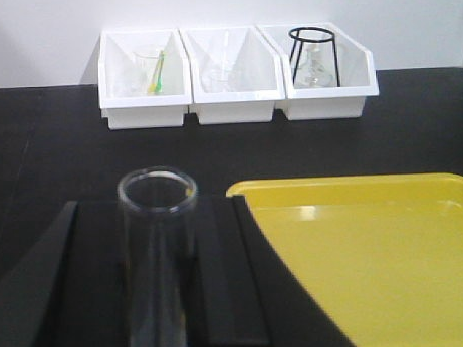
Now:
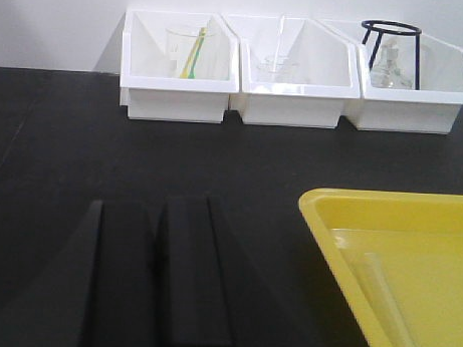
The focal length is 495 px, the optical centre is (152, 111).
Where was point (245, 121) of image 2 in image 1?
[200, 122]
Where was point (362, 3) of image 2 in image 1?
[296, 6]
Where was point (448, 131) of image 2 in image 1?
[359, 115]
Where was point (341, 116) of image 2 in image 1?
[277, 110]
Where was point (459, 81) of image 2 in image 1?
[365, 76]
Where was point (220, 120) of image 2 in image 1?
[181, 124]
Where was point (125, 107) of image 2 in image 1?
[106, 119]
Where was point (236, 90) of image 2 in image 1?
[190, 102]
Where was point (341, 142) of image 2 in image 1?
[273, 134]
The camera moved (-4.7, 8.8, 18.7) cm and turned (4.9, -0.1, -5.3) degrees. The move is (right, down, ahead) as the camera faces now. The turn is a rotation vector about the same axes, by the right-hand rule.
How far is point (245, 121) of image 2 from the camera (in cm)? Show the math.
In image 1: (200, 122)
Lens distortion: small
Corrected for the turn = (200, 122) rotated by (-4.9, 0.1, 5.3) degrees = (198, 169)
Shift in y = 169 - 121 = 48 px
Pixels from centre = 169 - 111 = 58 px
Depth = (focal length * move down - pixels from centre * move ahead) / shift = (495 * 8.8 - 58 * 18.7) / 48 = (4356 - 1084.6) / 48 = 3271.4 / 48 = 68.2 cm
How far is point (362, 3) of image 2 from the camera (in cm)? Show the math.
In image 1: (296, 6)
Lens distortion: small
Corrected for the turn = (296, 6) rotated by (-4.9, 0.1, 5.3) degrees = (302, 63)
Shift in x = 302 - 362 = -60 px
Pixels from centre = 302 - 152 = 150 px
Depth = (focal length * move right - pixels from centre * move ahead) / shift = (495 * (-4.7) - 150 * 18.7) / (-60) = (-2326.5 - 2805) / (-60) = -5131.5 / (-60) = 85.5 cm
